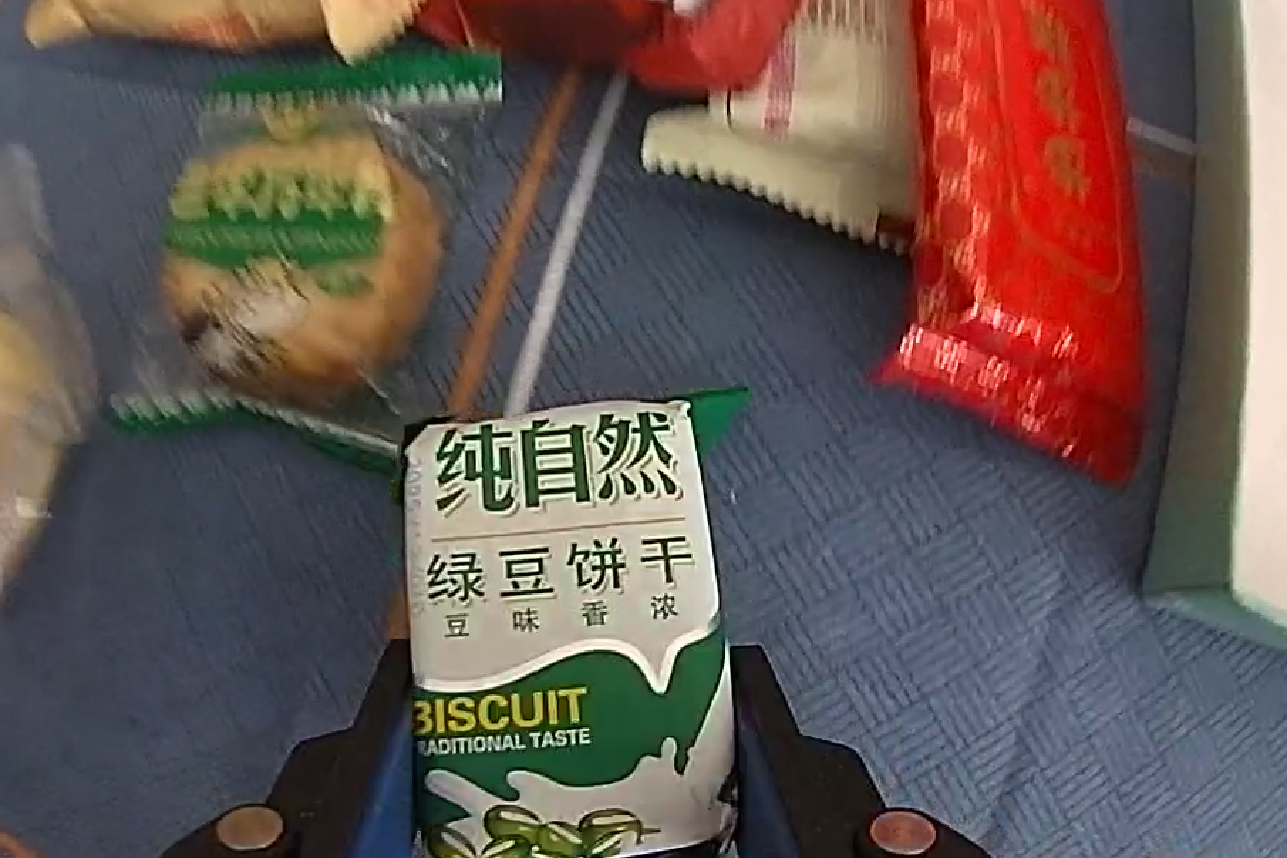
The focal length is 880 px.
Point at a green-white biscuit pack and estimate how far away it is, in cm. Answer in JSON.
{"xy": [565, 658], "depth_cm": 10.2}
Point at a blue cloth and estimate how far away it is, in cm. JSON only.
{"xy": [977, 686], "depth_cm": 12.6}
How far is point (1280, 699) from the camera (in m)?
0.114
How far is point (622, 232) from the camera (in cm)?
15.3
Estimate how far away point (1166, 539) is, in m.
0.118
